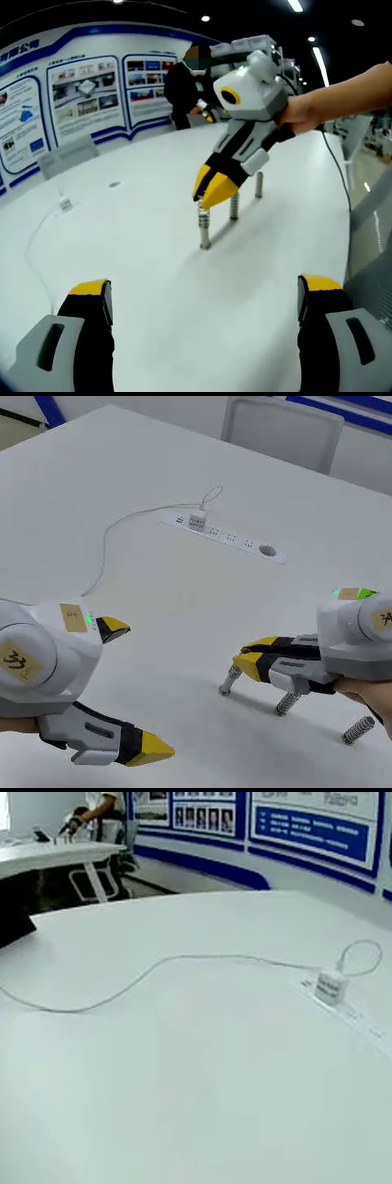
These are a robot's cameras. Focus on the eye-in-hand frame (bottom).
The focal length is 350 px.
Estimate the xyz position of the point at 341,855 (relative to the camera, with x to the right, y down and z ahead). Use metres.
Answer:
(1.018, -0.907, 2.088)

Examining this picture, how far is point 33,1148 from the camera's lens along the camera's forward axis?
203mm

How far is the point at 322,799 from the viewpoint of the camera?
2037 mm

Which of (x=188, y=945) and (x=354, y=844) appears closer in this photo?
(x=188, y=945)

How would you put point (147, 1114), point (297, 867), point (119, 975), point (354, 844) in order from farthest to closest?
point (297, 867) > point (354, 844) > point (119, 975) > point (147, 1114)

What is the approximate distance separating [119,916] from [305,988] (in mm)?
393

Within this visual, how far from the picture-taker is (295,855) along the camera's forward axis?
7.913ft

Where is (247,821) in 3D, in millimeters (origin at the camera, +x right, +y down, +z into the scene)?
(502, -1401, 2675)

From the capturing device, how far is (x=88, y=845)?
218.3 cm

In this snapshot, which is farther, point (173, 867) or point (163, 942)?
point (173, 867)

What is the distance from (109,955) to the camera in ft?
1.64

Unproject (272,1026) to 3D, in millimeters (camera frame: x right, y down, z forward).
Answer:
(86, 40, 378)

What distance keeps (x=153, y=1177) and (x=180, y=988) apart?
0.848 ft

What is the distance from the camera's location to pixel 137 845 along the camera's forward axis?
169.65 inches

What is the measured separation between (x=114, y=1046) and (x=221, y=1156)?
0.15 metres

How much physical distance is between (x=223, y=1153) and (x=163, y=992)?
228 mm

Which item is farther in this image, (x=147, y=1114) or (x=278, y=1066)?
(x=278, y=1066)

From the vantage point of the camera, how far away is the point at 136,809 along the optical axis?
404.2 centimetres

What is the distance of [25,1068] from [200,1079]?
0.510 feet

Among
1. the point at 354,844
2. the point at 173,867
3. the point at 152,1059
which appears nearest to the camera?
the point at 152,1059

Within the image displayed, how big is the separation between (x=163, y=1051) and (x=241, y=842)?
112.66 inches

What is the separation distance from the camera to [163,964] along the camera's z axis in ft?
1.60

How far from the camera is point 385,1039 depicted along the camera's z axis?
0.39 m
